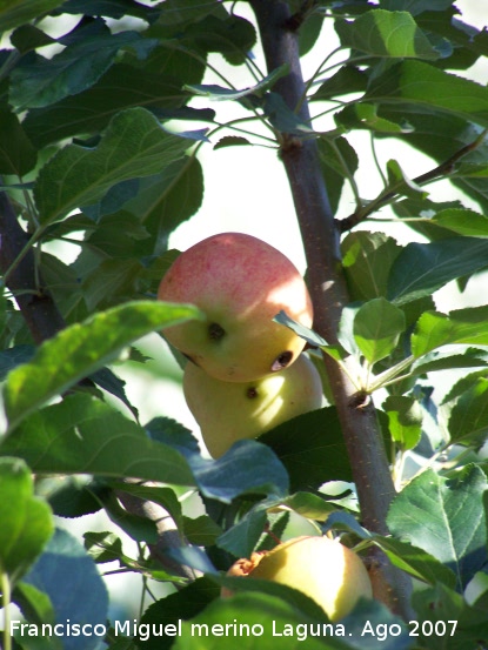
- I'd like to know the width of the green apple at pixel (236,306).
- 0.063m
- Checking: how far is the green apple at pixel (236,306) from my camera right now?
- 0.597m
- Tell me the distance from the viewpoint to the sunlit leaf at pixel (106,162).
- 0.572m
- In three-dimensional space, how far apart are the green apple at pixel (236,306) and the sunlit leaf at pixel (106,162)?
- 0.082m
